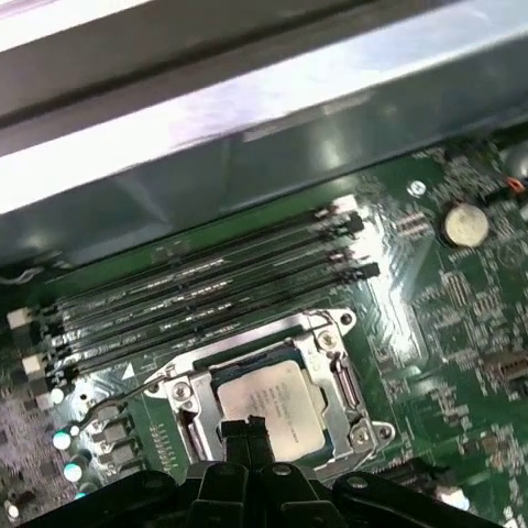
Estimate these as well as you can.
Does the round coin battery surpass 5 cm in width? Write 1 for yes and 0 for no.
0
